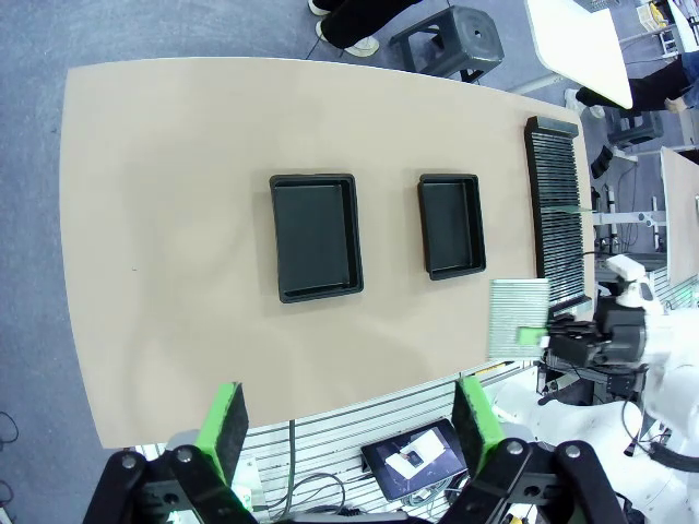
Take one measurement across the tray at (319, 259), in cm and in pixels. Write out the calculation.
Actual span ≈ 18.9 cm
Opposite edges: (312, 175), (321, 297)
Span in pixels = √((321 - 312)² + (297 - 175)²) = 122 px
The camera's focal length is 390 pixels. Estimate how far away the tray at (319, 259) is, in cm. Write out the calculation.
Depth = focal length · actual span / span in pixels = 390 · 18.9 / 122 = 60.4 cm
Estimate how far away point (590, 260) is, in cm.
94.9
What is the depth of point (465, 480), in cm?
95.2
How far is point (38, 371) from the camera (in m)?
1.106
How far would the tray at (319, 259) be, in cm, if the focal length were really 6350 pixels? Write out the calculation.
Depth = focal length · actual span / span in pixels = 6350 · 18.9 / 122 = 983.7 cm
